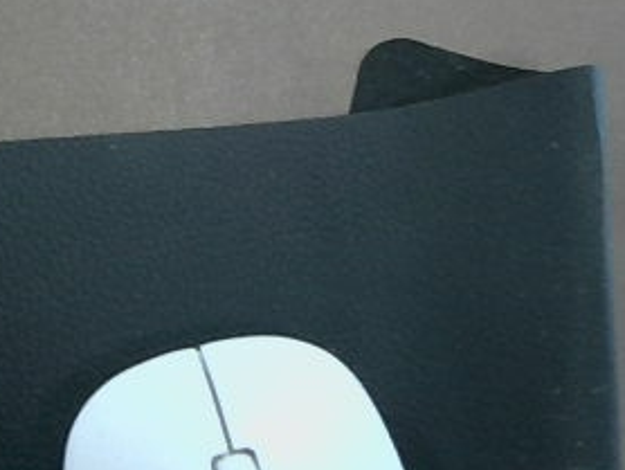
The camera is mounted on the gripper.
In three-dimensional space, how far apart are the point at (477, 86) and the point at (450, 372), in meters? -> 0.063
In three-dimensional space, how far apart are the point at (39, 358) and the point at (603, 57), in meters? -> 0.141
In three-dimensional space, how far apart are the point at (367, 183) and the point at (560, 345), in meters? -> 0.048
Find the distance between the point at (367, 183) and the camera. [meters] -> 0.206
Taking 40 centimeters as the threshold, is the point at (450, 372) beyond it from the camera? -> No
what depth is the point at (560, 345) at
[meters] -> 0.200
